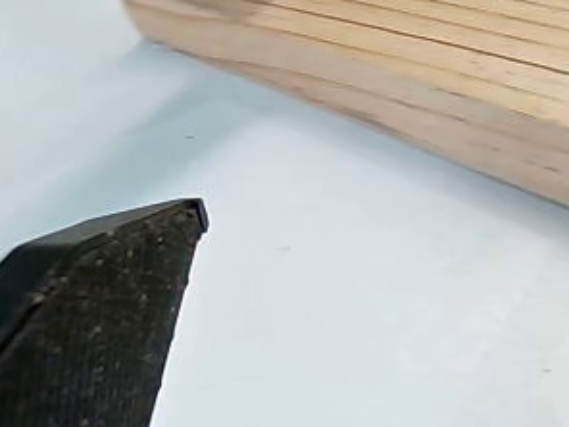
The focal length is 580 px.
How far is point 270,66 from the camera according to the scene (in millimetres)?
191

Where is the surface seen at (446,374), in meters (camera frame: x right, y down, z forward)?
(0.035, 0.035, 0.125)

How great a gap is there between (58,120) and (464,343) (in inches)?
6.58

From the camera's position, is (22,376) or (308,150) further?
(308,150)

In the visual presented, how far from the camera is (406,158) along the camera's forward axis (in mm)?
164

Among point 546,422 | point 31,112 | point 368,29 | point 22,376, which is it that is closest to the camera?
point 22,376

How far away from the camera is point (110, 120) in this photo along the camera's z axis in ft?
0.716

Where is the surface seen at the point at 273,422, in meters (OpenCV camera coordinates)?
(-0.002, 0.045, 0.133)

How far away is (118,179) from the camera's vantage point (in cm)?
19.7

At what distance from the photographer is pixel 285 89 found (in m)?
0.195

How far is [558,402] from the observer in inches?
4.45

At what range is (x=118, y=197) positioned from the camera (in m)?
0.192

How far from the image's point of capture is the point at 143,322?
0.280 feet

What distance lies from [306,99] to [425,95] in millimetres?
53

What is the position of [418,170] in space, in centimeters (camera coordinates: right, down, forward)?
(3.7, -1.2, 15.9)

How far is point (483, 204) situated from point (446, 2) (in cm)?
5.9

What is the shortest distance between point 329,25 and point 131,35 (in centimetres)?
11.2

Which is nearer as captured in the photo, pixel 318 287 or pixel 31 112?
pixel 318 287

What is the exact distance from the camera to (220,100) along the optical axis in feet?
0.677

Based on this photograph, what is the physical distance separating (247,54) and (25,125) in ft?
0.291

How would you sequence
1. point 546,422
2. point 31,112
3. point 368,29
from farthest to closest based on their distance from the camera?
point 31,112
point 368,29
point 546,422
